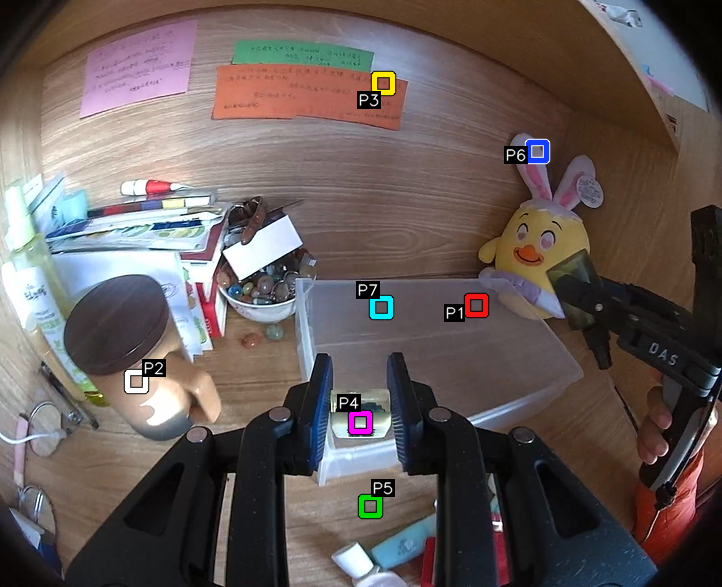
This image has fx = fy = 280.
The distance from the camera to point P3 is 24 cm.
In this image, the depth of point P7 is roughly 29 cm.
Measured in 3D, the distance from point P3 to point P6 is 24 cm.
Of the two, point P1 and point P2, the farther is point P1.
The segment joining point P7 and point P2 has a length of 23 cm.
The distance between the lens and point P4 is 10 cm.
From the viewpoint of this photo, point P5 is 17 cm away.
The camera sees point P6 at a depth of 31 cm.
